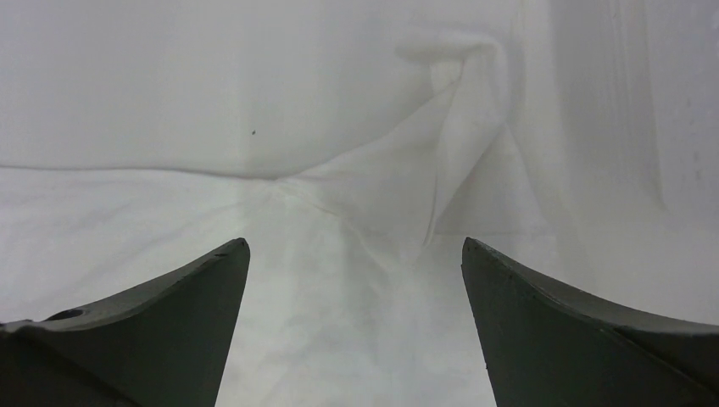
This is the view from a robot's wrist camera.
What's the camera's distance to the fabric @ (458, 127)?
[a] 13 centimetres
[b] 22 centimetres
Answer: b
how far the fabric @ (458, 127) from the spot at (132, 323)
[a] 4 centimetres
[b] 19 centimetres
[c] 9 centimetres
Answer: b
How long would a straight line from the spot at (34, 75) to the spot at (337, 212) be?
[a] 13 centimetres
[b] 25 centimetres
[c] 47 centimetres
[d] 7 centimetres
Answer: b
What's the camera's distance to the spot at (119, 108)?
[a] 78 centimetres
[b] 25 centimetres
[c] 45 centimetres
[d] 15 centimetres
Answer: b
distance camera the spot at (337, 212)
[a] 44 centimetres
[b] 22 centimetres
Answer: b
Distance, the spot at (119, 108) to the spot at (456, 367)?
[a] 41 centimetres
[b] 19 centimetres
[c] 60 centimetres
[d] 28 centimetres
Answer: d
